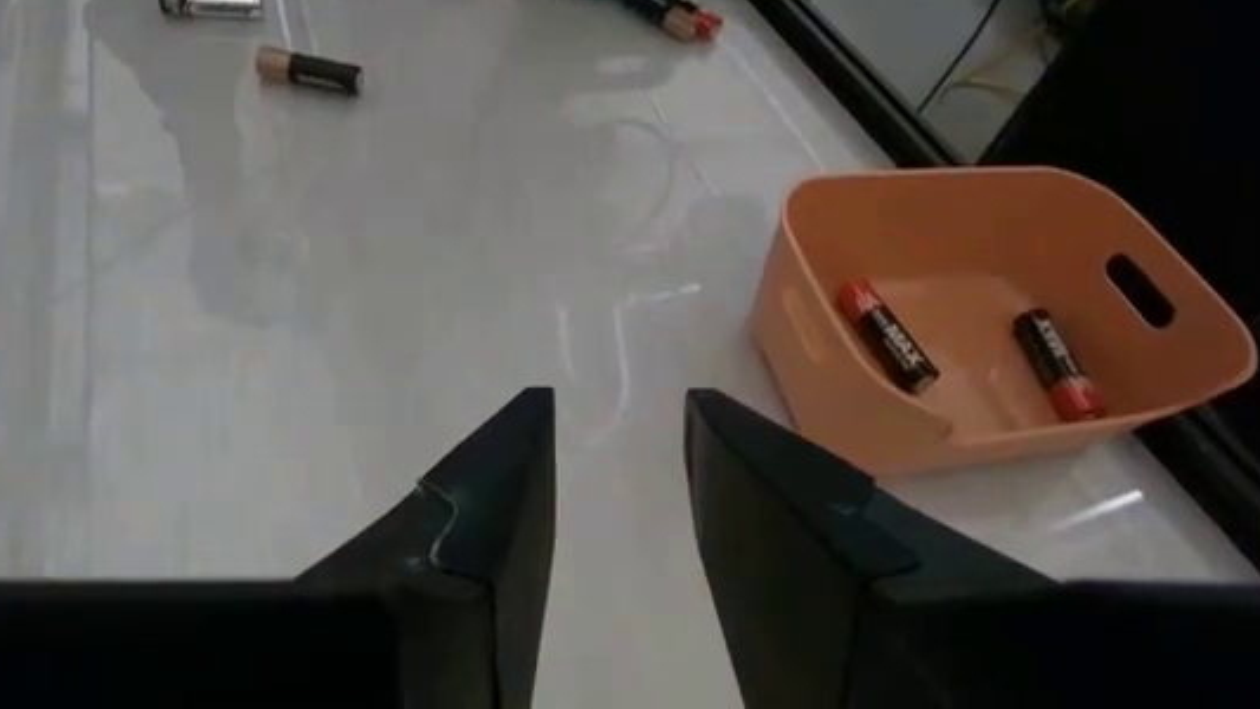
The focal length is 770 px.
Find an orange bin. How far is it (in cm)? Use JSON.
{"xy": [998, 320], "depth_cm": 32.0}
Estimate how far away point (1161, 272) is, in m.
0.280
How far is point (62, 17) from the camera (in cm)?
36.8
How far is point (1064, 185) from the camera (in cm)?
30.0
